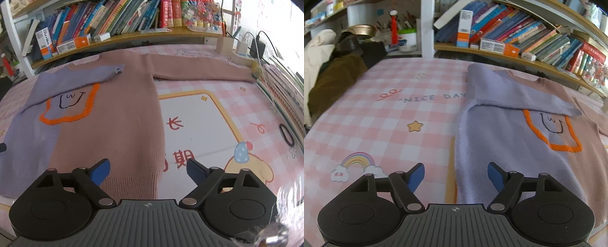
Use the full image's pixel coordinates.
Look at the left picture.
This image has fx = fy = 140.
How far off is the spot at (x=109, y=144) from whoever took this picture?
~19.6 centimeters

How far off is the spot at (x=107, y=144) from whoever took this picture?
~19.7 centimeters

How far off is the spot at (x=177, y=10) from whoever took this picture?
~46.4 centimeters

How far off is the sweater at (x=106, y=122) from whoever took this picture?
~22.6 centimeters

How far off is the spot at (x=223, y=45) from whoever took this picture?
~37.2 centimeters

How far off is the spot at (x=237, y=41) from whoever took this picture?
~34.8 centimeters

